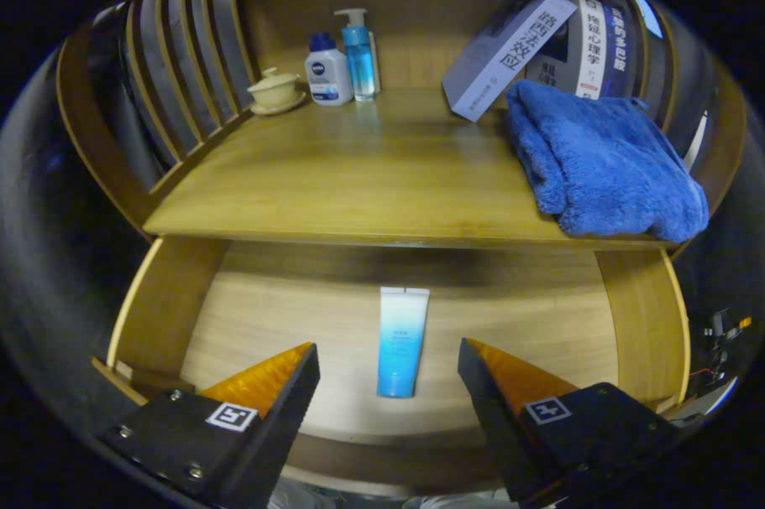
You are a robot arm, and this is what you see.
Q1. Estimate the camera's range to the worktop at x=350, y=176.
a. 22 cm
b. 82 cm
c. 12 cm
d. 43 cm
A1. a.

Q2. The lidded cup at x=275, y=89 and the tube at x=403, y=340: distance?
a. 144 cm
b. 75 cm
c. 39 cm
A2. c.

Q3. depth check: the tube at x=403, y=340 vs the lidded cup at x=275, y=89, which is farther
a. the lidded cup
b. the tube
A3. a.

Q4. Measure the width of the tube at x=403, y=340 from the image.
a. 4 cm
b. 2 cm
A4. a.

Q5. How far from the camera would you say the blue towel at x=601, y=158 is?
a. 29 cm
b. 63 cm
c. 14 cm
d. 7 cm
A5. c.

